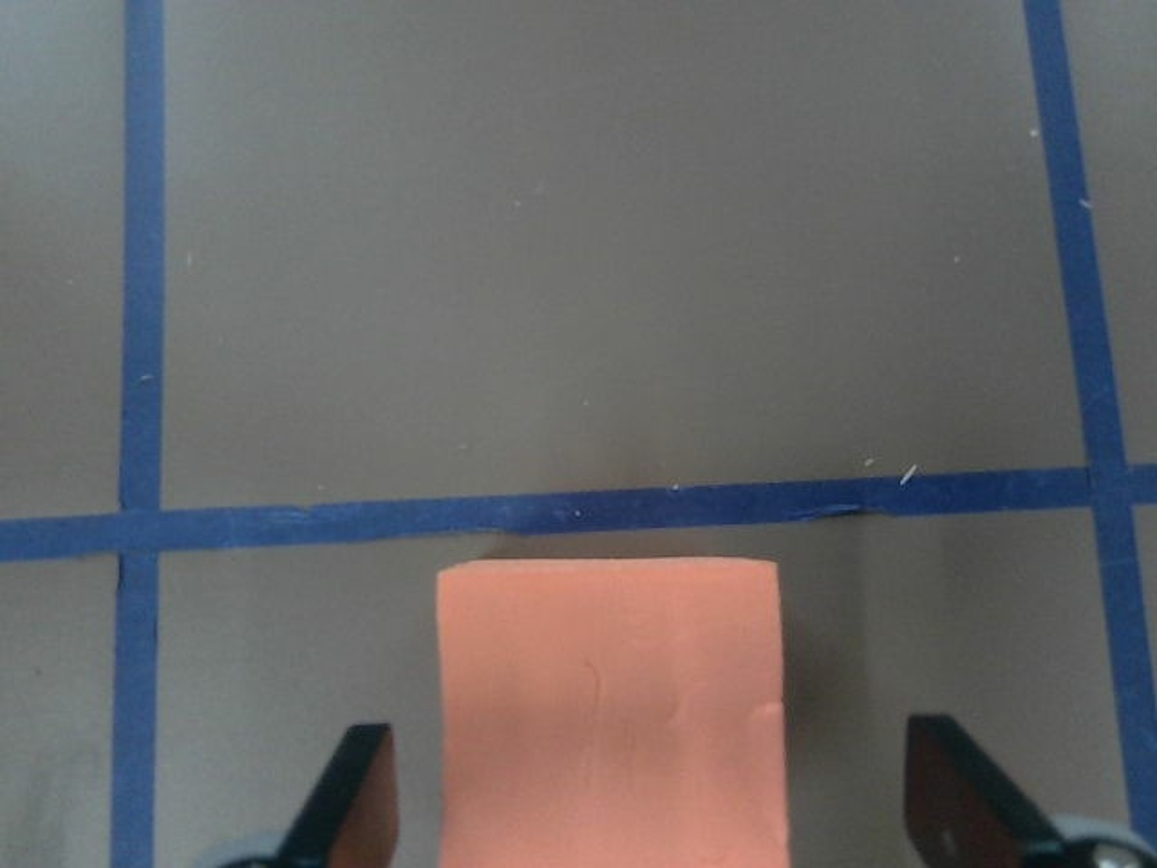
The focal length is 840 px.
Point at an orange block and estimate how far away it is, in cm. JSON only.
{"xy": [611, 688], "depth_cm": 14.0}
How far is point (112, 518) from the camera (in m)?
0.201
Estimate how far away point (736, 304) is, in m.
0.208
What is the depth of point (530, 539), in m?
0.201
